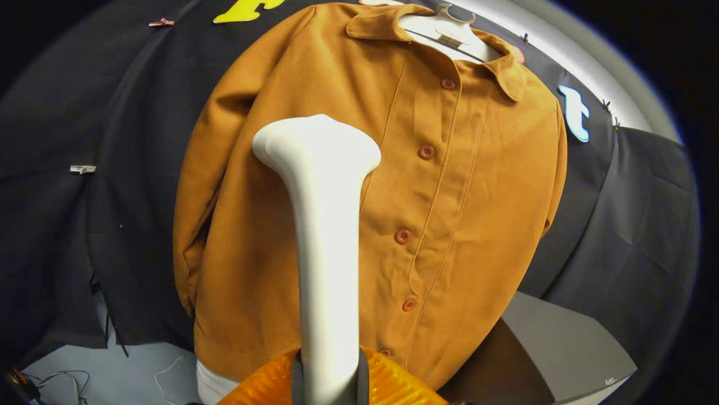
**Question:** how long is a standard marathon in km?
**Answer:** A standard marathon is about 42.2 km long.

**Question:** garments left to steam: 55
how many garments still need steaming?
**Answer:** There are 55 garments left to steam.

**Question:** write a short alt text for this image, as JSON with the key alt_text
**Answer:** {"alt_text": "Gripper holding a white wide-headed tool in front of a hanging orange-brown shirt"}

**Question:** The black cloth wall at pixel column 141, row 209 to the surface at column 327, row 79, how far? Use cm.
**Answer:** About 77.9cm.

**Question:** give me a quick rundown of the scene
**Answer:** A collared, button-up garment in orange-brown hangs on a white hanger against dark fabric. The gripper is holding a white object with a wide head in front of it. Colored letters and small clips are on the backdrop.

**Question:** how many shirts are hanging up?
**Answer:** Just one

